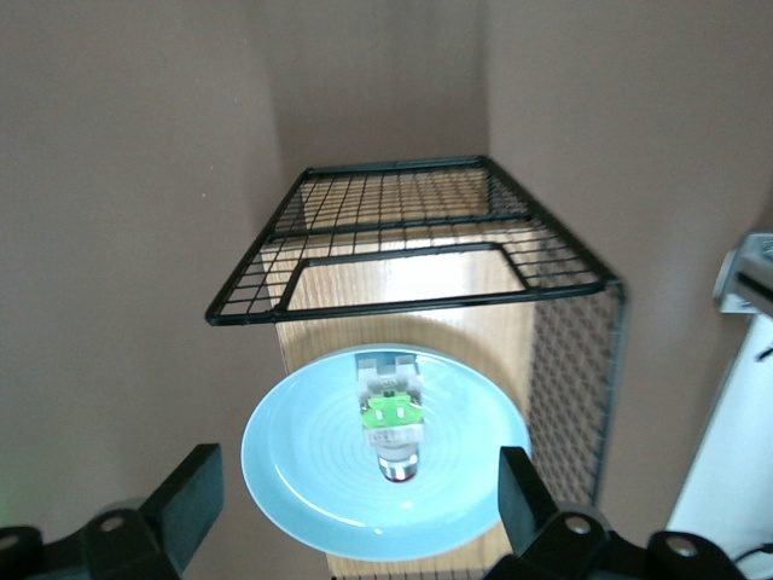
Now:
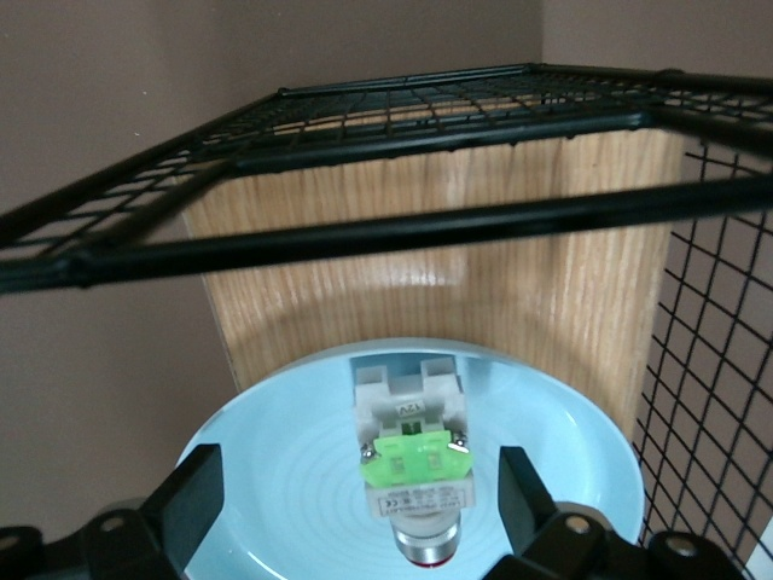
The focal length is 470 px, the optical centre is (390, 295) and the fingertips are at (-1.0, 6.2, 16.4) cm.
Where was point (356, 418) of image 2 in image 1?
[358, 388]
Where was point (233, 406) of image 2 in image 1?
[284, 383]
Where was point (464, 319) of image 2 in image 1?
[421, 333]
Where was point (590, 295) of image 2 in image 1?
[495, 321]
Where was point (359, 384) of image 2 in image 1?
[360, 369]
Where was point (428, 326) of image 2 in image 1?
[400, 337]
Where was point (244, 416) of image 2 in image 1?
[289, 389]
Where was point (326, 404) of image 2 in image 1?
[340, 382]
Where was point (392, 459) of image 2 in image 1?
[377, 411]
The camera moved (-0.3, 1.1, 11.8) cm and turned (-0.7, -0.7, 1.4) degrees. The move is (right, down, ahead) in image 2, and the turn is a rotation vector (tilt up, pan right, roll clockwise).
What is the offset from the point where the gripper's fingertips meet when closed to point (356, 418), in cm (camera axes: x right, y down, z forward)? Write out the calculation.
Same point in image 1: (358, 388)
Lens distortion: small
Without the rotation = (358, 388) rotated by (0.7, 0.7, -1.4) degrees = (366, 383)
Shift in y = 383 - 418 = -35 px
Pixels from centre = 383 - 295 = 88 px
Depth = (focal length * move down - pixels from centre * move ahead) / shift = (470 * 1.1 - 88 * 11.8) / (-35) = (517 - 1038.4) / (-35) = -521.4 / (-35) = 14.9 cm
Right of the camera = (x - centre x) * depth / focal length = (356 - 390) * 14.9 / 470 = -1.1 cm
Down from the camera = (y - centre y) * depth / focal length = (418 - 295) * 14.9 / 470 = 3.9 cm
From the fingertips = (right, down, depth) - fingertips = (-1.1, 3.9, 14.9) - (-1.0, 6.2, 16.4) = (-0.1, -2.3, -1.5) cm
Is that point where the fingertips would close? no
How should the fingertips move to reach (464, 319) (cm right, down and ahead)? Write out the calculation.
Same point in image 1: (421, 333)
Lens distortion: small
Without the rotation = (421, 333) rotated by (0.7, 0.7, -1.4) degrees = (428, 326)
Shift in x = 428 - 464 = -36 px
Pixels from centre = 428 - 390 = 38 px
Depth = (focal length * move right - pixels from centre * move ahead) / shift = (470 * (-0.3) - 38 * 11.8) / (-36) = (-141 - 448.4) / (-36) = -589.4 / (-36) = 16.4 cm
Right of the camera = (x - centre x) * depth / focal length = (464 - 390) * 16.4 / 470 = 2.6 cm
Down from the camera = (y - centre y) * depth / focal length = (319 - 295) * 16.4 / 470 = 0.8 cm
From the fingertips = (right, down, depth) - fingertips = (2.6, 0.8, 16.4) - (-1.0, 6.2, 16.4) = (3.6, -5.4, 0.0) cm
Is that point where the fingertips would close? no
